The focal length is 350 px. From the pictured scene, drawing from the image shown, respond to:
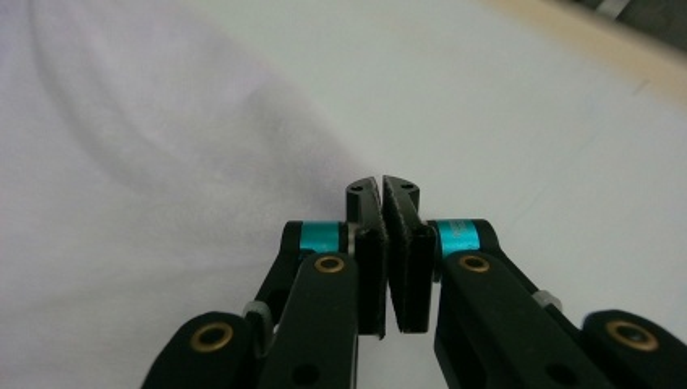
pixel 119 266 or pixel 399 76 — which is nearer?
pixel 119 266

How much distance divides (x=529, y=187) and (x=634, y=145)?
0.069 meters

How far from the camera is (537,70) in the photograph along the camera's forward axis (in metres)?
0.219

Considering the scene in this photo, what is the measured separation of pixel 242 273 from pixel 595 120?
0.682 feet

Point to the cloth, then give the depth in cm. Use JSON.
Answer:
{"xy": [120, 162], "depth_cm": 18.8}

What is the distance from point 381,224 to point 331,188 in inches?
3.69

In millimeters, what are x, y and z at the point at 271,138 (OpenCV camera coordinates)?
(-39, -30, 194)

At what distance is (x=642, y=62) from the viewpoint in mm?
222

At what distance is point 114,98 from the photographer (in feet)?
0.694

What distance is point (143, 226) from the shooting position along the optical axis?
169mm

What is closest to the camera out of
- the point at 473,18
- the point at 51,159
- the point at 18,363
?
the point at 18,363

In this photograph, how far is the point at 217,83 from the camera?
21.5cm

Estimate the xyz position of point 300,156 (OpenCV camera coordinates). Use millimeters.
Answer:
(-23, -20, 188)

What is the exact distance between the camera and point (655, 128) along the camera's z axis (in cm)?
19.5

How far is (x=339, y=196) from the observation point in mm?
176

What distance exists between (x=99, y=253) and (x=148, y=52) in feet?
0.458

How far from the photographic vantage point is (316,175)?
182 mm

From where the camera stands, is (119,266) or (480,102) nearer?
(119,266)
